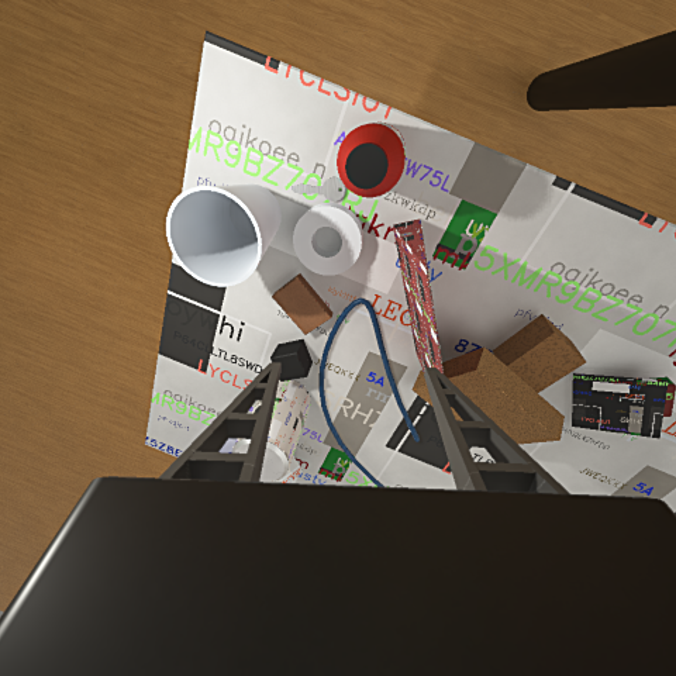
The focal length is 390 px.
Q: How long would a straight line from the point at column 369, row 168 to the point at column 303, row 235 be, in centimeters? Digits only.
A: 14
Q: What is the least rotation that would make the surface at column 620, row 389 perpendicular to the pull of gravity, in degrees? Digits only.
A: 20
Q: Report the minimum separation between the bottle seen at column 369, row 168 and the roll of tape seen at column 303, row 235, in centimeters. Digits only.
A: 3
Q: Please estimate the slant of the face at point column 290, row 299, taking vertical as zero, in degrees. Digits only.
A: 90
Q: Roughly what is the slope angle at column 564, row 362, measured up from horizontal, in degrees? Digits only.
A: 0
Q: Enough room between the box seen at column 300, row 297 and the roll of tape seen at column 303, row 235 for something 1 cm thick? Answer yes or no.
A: yes
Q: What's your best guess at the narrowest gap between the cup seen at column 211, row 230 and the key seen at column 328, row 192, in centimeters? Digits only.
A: 2
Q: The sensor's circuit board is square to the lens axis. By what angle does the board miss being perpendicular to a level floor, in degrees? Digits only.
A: 60
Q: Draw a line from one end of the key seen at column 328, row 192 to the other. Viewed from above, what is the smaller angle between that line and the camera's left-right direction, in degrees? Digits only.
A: 8
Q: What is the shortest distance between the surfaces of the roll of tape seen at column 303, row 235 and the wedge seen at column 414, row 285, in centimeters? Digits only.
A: 3
